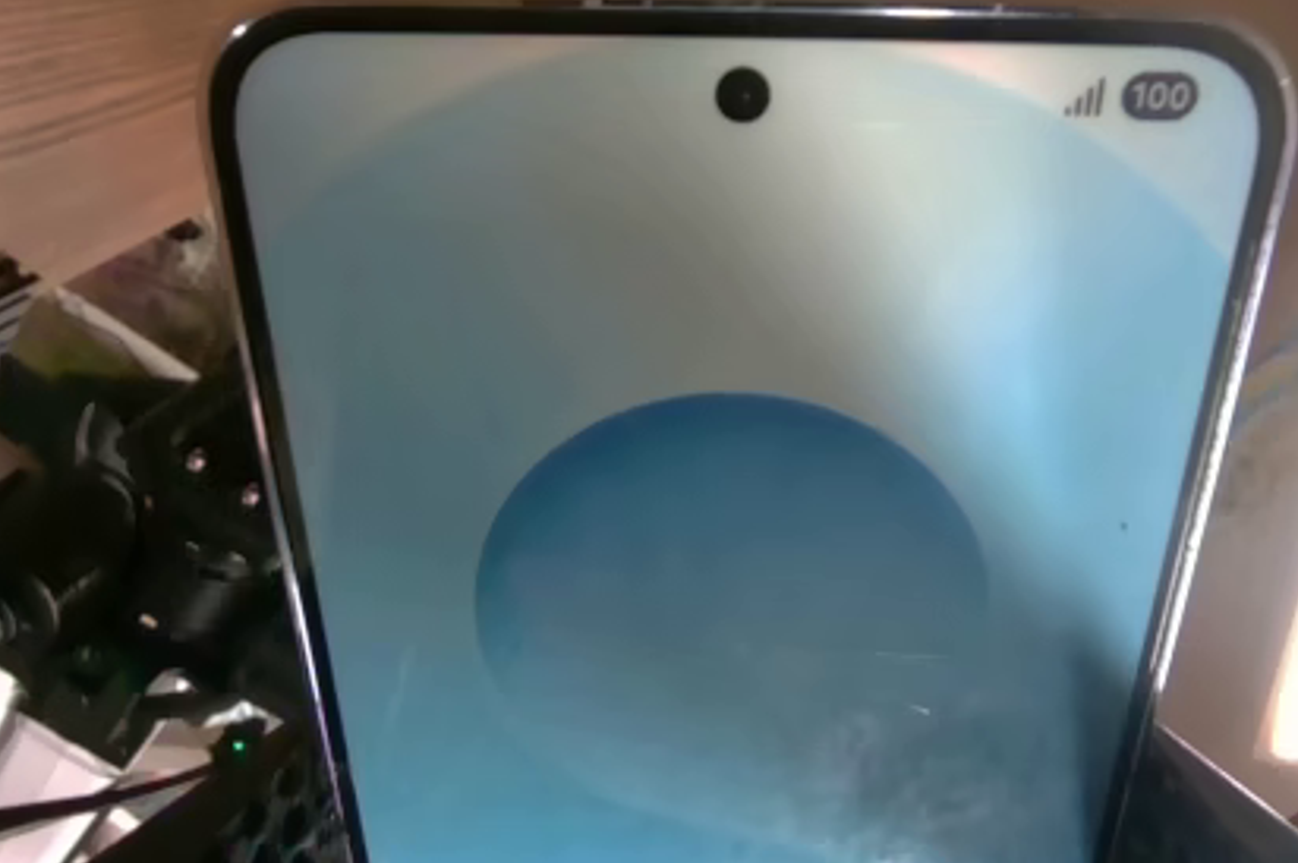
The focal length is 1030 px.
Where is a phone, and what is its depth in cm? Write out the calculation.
Position in the image: (748, 291)
Edge pixels: (272, 483), (1208, 483)
Size in pixels = 1208 - 272 = 936 px
Physical size ≈ 7.3 cm
Distance = focal length · physical size / size in pixels = 1030 · 7.3 / 936 = 8.0 cm
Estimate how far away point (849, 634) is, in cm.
8.5
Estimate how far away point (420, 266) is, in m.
0.075
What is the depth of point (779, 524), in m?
0.081
